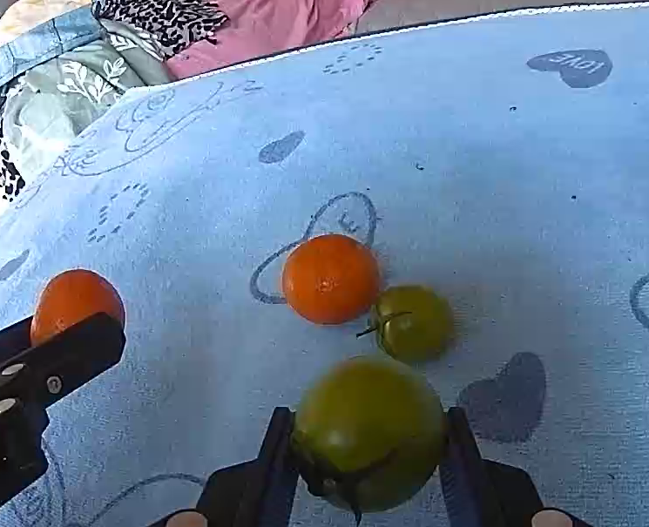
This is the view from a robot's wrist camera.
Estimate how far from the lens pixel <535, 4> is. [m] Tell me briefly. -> 1.506 m, roughly.
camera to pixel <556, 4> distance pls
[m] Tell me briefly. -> 1.468 m, roughly.
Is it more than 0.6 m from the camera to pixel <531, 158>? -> no
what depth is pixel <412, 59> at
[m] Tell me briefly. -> Maybe 0.433 m.
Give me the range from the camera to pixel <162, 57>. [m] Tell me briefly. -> It's roughly 1.140 m from the lens.
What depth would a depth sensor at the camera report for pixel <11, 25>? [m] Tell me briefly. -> Looks like 1.156 m.
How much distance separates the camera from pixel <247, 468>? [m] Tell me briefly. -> Its depth is about 0.099 m.
